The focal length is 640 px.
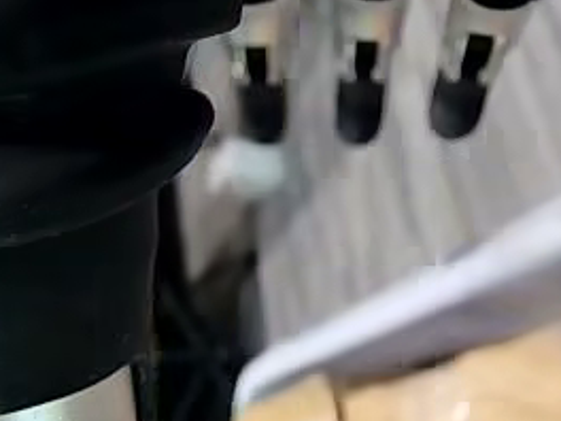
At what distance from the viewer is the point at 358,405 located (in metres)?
0.325

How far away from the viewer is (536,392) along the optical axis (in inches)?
8.56

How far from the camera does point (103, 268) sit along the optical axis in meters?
0.063

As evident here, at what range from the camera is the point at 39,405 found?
0.063 m

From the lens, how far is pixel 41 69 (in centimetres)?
5.1

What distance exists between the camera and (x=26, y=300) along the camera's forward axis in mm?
59

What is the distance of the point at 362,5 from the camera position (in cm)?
14.7

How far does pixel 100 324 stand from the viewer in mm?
64

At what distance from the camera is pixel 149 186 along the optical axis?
0.062 metres

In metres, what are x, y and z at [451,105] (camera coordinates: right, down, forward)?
(0.045, -0.027, 0.172)
